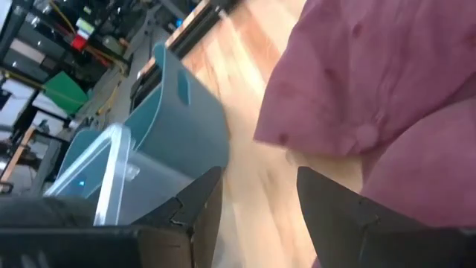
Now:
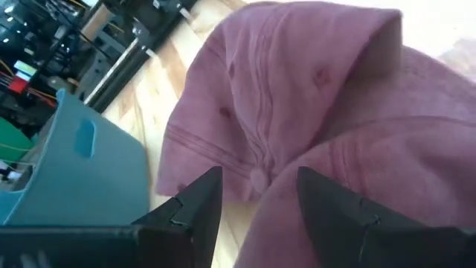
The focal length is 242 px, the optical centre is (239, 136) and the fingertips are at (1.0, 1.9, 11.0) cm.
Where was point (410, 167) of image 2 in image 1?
out of view
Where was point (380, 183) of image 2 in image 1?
out of view
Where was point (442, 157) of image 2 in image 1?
out of view
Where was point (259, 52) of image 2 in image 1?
[402, 11]
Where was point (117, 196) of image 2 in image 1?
[208, 143]
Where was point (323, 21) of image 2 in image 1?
out of view
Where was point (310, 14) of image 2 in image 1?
out of view
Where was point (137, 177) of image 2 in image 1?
[219, 129]
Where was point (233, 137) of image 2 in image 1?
[335, 97]
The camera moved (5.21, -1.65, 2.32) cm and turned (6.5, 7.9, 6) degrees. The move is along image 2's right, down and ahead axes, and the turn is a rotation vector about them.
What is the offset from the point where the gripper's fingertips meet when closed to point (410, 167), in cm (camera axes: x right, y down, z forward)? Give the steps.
Same point in image 1: out of view, so can't triangulate
Estimated depth ≈ 9.3 cm
Right of the camera = (x - centre x) · depth / focal length = (410 - 239) · 9.3 / 242 = 6.6 cm
Down from the camera = (y - centre y) · depth / focal length = (167 - 136) · 9.3 / 242 = 1.2 cm
Offset = (right, down, depth) - fingertips = (6.6, 1.2, 9.3) - (1.0, 1.9, 11.0) = (5.6, -0.7, -1.7) cm
Between the fingers? no
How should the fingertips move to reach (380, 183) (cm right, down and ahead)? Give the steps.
Same point in image 1: out of view, so can't triangulate
Estimated depth ≈ 9.4 cm
Right of the camera = (x - centre x) · depth / focal length = (380 - 239) · 9.4 / 242 = 5.5 cm
Down from the camera = (y - centre y) · depth / focal length = (183 - 136) · 9.4 / 242 = 1.8 cm
Offset = (right, down, depth) - fingertips = (5.5, 1.8, 9.4) - (1.0, 1.9, 11.0) = (4.5, -0.1, -1.6) cm
Between the fingers? maybe
